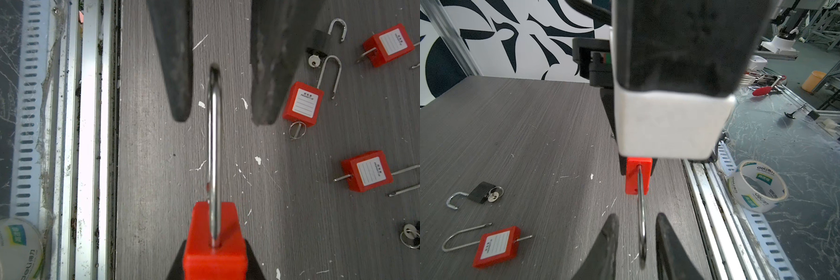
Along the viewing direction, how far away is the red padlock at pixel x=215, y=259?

2.5 in

